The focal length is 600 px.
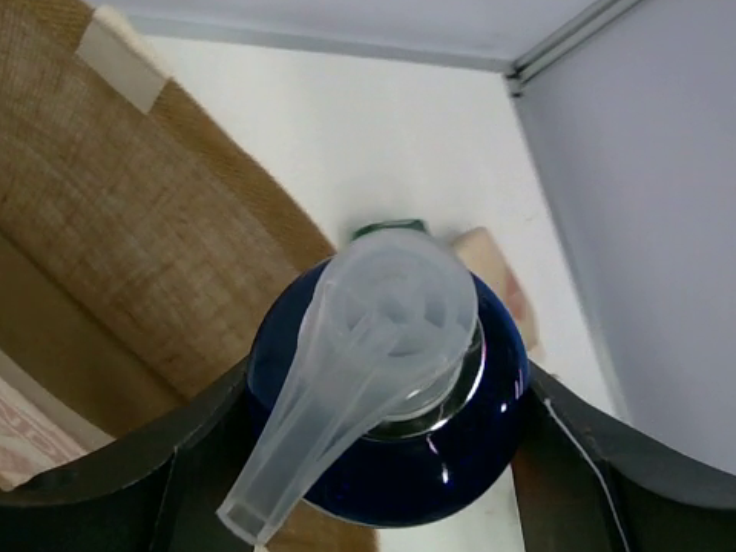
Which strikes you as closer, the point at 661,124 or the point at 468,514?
the point at 468,514

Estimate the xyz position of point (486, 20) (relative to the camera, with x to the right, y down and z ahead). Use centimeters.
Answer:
(15.0, -32.1, 74.9)

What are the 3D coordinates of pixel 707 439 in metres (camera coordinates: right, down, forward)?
(0.460, 0.221, 0.775)

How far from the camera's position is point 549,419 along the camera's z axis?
0.100 meters

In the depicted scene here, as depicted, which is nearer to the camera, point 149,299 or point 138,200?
point 138,200

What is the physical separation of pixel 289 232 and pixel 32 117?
0.486 feet

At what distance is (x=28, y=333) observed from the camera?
0.410 m

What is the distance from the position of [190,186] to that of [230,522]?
22.3 centimetres

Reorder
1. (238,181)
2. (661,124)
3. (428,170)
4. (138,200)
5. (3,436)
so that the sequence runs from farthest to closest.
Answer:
1. (661,124)
2. (428,170)
3. (3,436)
4. (138,200)
5. (238,181)

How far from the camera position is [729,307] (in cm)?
73.0

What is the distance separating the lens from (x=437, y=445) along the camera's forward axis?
0.108 metres

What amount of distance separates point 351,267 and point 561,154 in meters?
0.859

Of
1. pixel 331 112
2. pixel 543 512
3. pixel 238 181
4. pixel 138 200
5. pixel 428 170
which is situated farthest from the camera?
pixel 428 170

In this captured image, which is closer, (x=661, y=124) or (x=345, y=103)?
(x=345, y=103)

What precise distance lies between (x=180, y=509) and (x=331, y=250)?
203 millimetres

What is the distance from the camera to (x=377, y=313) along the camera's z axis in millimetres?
93

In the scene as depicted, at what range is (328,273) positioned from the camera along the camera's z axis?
3.89 inches

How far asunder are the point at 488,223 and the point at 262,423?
2.138 feet

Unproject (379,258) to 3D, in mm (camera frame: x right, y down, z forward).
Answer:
(2, -3, 99)

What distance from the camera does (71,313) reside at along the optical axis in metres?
0.429

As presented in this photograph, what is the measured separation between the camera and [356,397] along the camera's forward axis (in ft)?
0.292

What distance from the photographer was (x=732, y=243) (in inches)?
28.16

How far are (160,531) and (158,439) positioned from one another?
1.8 cm
